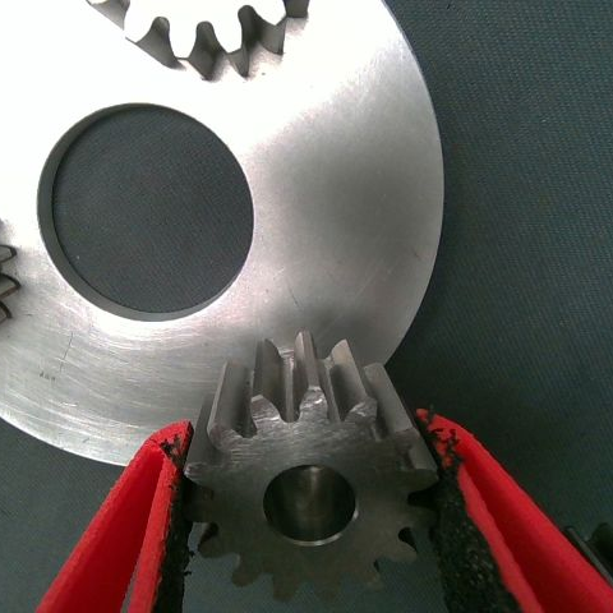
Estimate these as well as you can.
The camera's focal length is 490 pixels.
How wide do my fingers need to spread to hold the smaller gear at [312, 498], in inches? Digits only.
1.5
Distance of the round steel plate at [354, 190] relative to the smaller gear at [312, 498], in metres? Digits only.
0.066
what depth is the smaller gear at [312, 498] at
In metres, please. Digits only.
0.084
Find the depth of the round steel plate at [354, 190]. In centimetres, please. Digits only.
11.1
